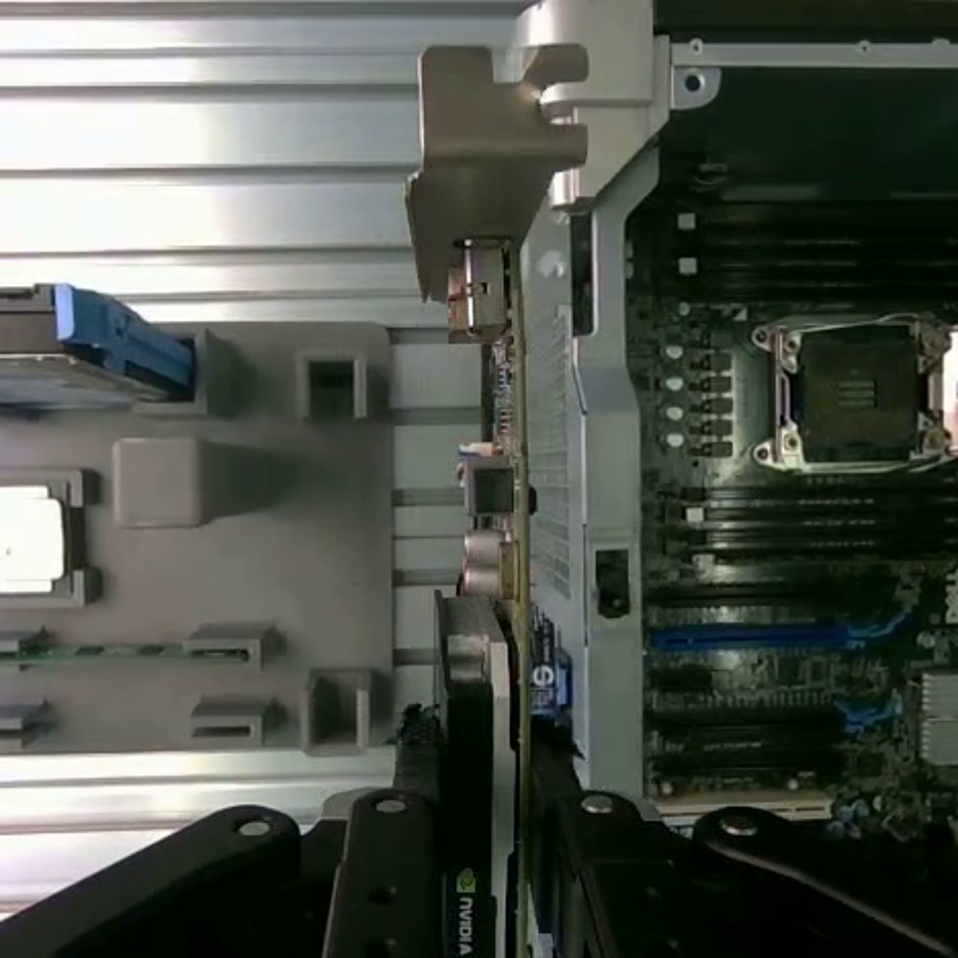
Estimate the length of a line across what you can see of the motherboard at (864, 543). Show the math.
Physical span: about 30.3 cm
Opposite edges: (864, 207), (864, 834)
Span in the image = 834 - 207 = 627 px
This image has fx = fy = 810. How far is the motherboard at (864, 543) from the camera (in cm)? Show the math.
Distance from the camera = focal length * physical span / span in the image = 810 * 30.3 / 627 = 39.1 cm
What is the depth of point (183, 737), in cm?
39.3
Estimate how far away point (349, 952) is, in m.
0.073
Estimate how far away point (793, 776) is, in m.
0.391
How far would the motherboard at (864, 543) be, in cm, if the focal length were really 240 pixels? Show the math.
Distance from the camera = focal length * physical span / span in the image = 240 * 30.3 / 627 = 11.6 cm
